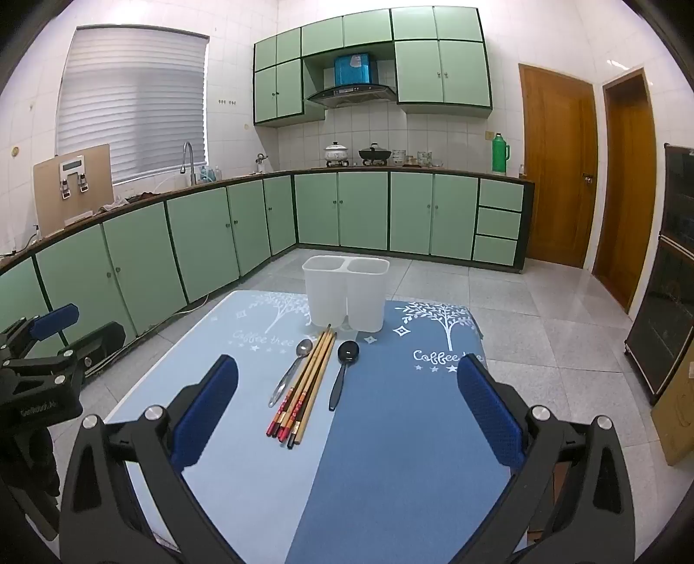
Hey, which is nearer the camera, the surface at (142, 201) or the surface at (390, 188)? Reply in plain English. The surface at (142, 201) is in front.
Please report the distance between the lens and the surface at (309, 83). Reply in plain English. About 2.12 metres.
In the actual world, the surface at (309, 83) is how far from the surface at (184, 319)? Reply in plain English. About 2.43 metres, straight-line.
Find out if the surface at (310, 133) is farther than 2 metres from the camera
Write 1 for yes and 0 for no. 1
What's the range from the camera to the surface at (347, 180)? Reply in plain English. It's 2.20 metres away.
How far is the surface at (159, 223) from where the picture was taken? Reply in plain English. I'd estimate 1.24 metres.
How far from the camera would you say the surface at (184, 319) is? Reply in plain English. Roughly 1.48 metres.
